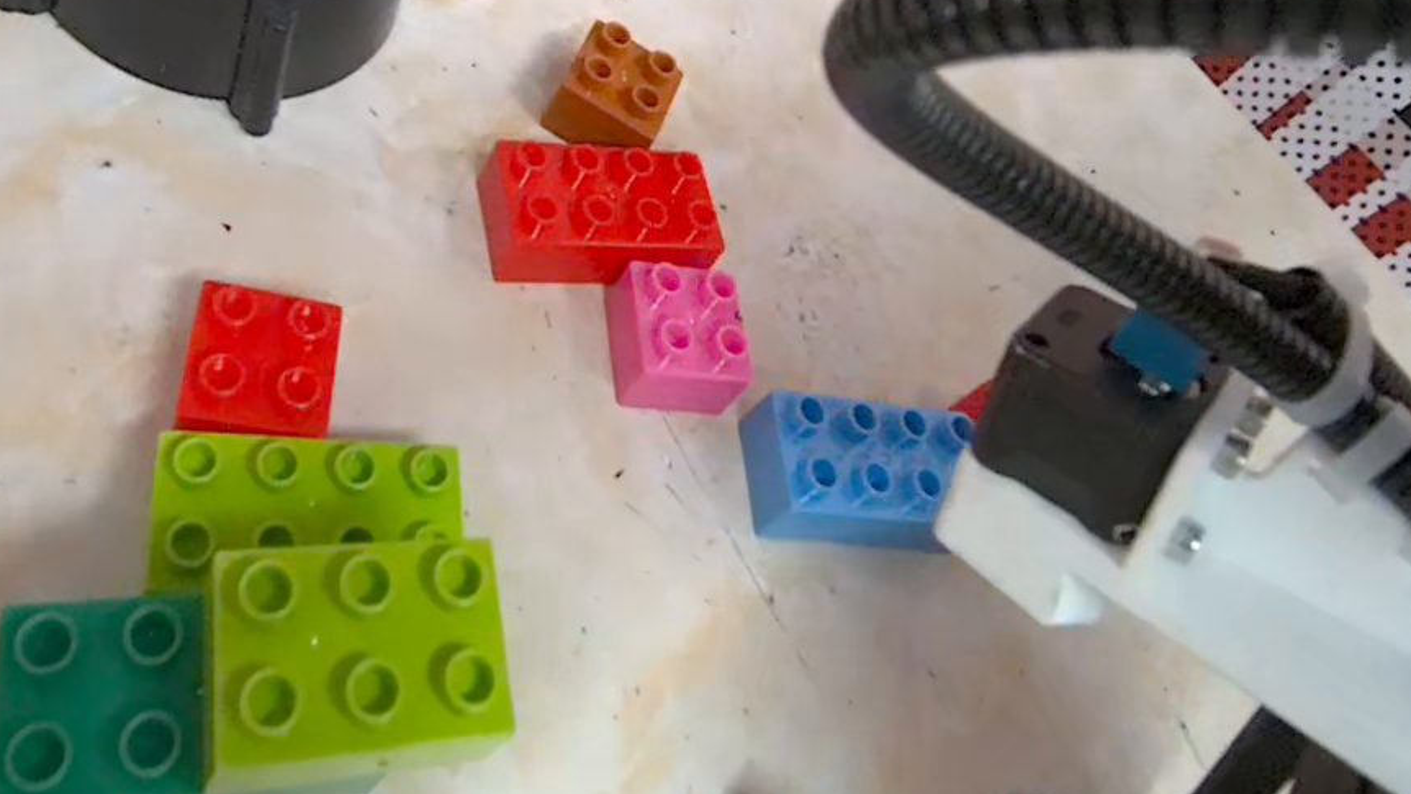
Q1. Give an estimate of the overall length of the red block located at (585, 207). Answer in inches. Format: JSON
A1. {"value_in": 2.6}

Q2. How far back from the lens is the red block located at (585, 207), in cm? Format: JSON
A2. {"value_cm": 29.3}

